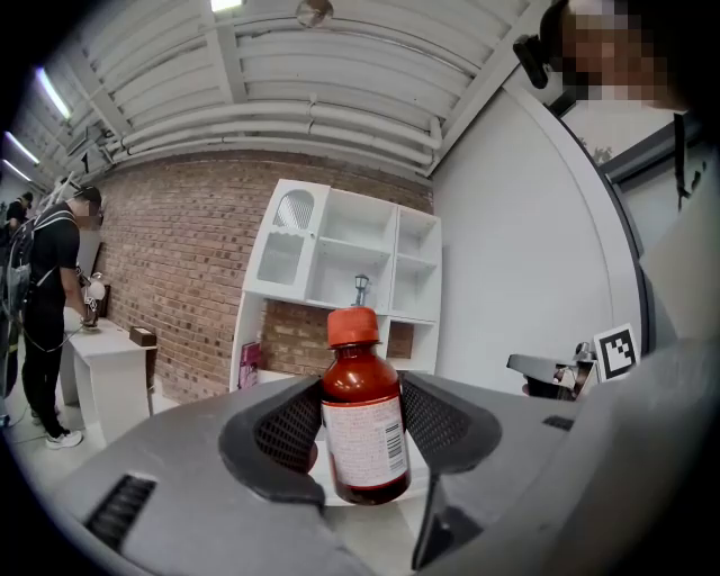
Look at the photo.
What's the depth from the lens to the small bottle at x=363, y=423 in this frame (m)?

I'd estimate 0.082 m.

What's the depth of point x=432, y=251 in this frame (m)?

I'd estimate 1.013 m.

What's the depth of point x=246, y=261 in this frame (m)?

I'd estimate 1.012 m.

